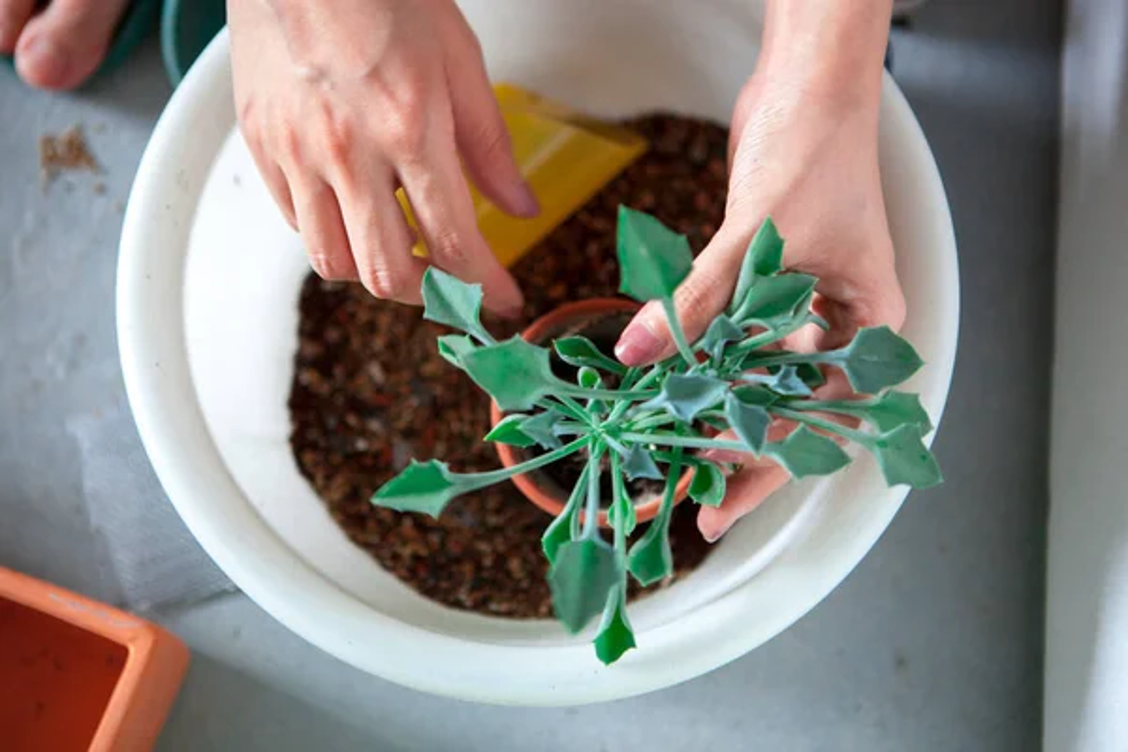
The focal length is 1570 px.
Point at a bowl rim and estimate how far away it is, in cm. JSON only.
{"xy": [348, 611], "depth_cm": 57.5}
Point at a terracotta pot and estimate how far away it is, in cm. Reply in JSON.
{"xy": [514, 454], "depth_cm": 63.5}
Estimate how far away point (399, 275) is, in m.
0.57
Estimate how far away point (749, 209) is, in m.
0.53
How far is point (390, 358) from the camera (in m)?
0.72
